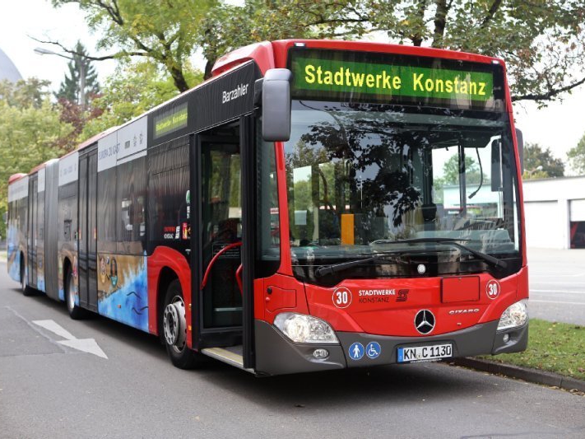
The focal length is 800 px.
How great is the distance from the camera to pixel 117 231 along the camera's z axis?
11.4 metres

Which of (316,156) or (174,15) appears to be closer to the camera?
(316,156)

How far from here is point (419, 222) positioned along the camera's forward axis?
275 inches

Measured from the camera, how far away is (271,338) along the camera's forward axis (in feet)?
22.3

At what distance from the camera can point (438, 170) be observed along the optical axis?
283 inches

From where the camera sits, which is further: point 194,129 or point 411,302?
point 194,129

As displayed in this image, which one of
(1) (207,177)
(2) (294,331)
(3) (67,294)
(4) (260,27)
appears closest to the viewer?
(2) (294,331)

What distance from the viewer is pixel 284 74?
21.2 ft

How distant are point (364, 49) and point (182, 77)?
10.8 m

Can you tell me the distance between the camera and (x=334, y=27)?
12.3 metres

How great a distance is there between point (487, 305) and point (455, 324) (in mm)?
383

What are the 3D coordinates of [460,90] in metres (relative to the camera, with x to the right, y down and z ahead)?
(1.56, -1.20, 7.45)

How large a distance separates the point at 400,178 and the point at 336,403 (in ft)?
6.91

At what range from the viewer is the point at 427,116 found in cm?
724

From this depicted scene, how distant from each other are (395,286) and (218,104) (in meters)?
2.64

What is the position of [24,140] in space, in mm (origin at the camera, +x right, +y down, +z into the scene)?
(-20036, -5900, 59823)

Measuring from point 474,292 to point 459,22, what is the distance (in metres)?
5.26

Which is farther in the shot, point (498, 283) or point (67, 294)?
point (67, 294)

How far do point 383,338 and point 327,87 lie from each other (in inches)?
87.0

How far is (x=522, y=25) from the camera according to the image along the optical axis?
453 inches

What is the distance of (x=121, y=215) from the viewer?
36.7ft

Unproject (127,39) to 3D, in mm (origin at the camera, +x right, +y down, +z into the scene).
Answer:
(-3704, -4037, 18028)

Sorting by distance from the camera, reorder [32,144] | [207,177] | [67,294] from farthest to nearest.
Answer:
1. [32,144]
2. [67,294]
3. [207,177]
